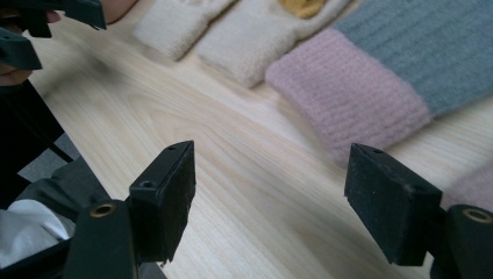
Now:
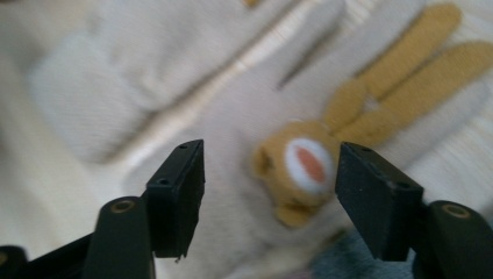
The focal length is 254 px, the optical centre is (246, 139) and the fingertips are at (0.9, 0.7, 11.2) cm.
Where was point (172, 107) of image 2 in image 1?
[221, 13]
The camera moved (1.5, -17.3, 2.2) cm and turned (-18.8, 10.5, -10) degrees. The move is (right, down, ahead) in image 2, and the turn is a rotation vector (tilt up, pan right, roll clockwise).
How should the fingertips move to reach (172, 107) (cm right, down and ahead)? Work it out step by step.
Same point in image 1: (221, 13)
Lens distortion: small
With the camera's turn undone = (221, 13) rotated by (18.8, -10.5, 10) degrees = (197, -132)
Parallax in y = -132 − 107 = -239 px
Pixels from centre = -132 − 139 = -271 px
Depth = (focal length × move down − pixels from centre × move ahead) / parallax = (254 × (-17.3) − (-271) × 2.2) / (-239) = (-4394.2 − (-596.2)) / (-239) = -3798 / (-239) = 15.9 cm
Right of the camera = (x − centre x) × depth / focal length = (172 − 246) × 15.9 / 254 = -4.6 cm
Down from the camera = (y − centre y) × depth / focal length = (107 − 139) × 15.9 / 254 = -2.0 cm
Offset = (right, down, depth) − fingertips = (-4.6, -2.0, 15.9) − (0.9, 0.7, 11.2) = (-5.5, -2.7, 4.7) cm
Would the fingertips close on that exact spot? no
